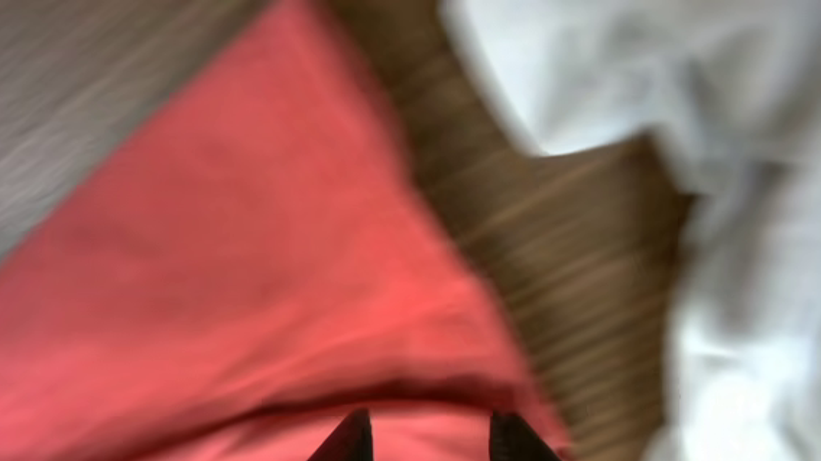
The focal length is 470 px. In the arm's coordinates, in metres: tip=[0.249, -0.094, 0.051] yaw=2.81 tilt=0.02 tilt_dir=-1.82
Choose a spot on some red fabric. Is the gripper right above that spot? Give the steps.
Red fabric: pixel (239, 295)
Going straight down, the gripper lands at: (443, 289)
Offset right in the image ≈ -0.067 m
Offset up in the image ≈ -0.004 m
Image right, in the arm's axes = (cos(yaw), sin(yaw)) = (cos(2.81), sin(2.81)) = (-0.946, 0.326)
Image up, in the arm's axes = (-sin(yaw), cos(yaw)) = (-0.326, -0.946)
Move = offset right × image right + offset up × image up = -0.067 × (-0.946, 0.326) + (-0.004) × (-0.326, -0.946) = (0.065, -0.018) m
Goal = tip + move = (0.249, -0.094) + (0.065, -0.018) = (0.314, -0.112) m
Length of the move = √(0.065² + (-0.018)²) = 0.067 m
Lined up (within 0.02 m)? 0.067 ≥ 0.02, so no
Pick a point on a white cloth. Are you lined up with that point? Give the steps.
White cloth: pixel (762, 81)
Going straight down, the gripper lands at: (443, 289)
Offset right in the image ≈ 0.067 m
Offset up in the image ≈ 0.065 m
Image right, in the arm's axes = (cos(yaw), sin(yaw)) = (cos(2.81), sin(2.81)) = (-0.946, 0.326)
Image up, in the arm's axes = (-sin(yaw), cos(yaw)) = (-0.326, -0.946)
Move = offset right × image right + offset up × image up = 0.067 × (-0.946, 0.326) + 0.065 × (-0.326, -0.946) = (-0.085, -0.040) m
Goal = tip + move = (0.249, -0.094) + (-0.085, -0.040) = (0.164, -0.134) m
Length of the move = √((-0.085)² + (-0.040)²) = 0.094 m
Lined up (within 0.02 m)? 0.094 ≥ 0.02, so no
